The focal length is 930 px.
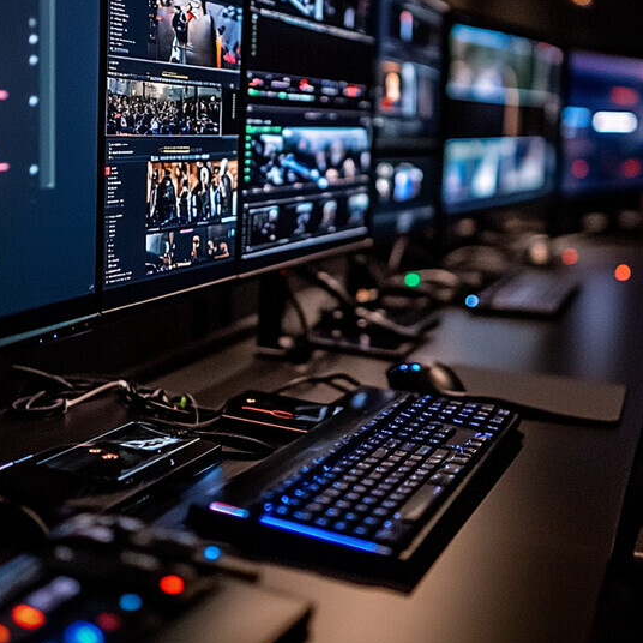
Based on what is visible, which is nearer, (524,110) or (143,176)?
(143,176)

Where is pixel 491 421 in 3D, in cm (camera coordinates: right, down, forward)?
(20, 12, 109)

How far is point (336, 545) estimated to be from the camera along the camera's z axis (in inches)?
30.4

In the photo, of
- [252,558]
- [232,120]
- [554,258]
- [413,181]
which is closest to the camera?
[252,558]

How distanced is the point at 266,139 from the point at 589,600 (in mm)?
827

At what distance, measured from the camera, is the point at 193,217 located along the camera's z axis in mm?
1187

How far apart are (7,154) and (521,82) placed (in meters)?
2.17

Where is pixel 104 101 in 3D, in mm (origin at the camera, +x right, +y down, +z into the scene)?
(-230, -234, 976)

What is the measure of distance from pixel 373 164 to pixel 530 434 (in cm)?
76

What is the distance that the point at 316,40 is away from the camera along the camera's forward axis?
1.47m

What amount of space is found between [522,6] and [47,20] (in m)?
3.80

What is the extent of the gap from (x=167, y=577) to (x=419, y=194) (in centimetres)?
158

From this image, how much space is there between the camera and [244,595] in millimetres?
675

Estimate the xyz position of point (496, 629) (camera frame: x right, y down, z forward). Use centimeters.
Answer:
(13, 23, 71)

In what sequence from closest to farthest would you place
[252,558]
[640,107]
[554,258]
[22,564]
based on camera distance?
1. [22,564]
2. [252,558]
3. [554,258]
4. [640,107]

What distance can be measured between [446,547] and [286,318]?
912mm

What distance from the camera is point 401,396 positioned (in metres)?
1.15

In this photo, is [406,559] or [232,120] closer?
[406,559]

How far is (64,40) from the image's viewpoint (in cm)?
89

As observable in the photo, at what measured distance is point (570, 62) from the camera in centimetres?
309

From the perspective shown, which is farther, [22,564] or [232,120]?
[232,120]

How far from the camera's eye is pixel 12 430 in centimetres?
110

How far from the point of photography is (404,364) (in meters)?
1.32
